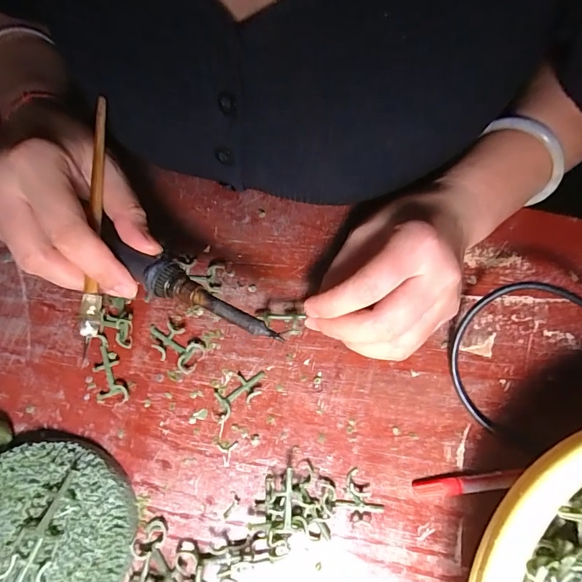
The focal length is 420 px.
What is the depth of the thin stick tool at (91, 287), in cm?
24.1
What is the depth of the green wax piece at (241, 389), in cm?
27.6
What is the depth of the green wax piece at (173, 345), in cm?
28.5
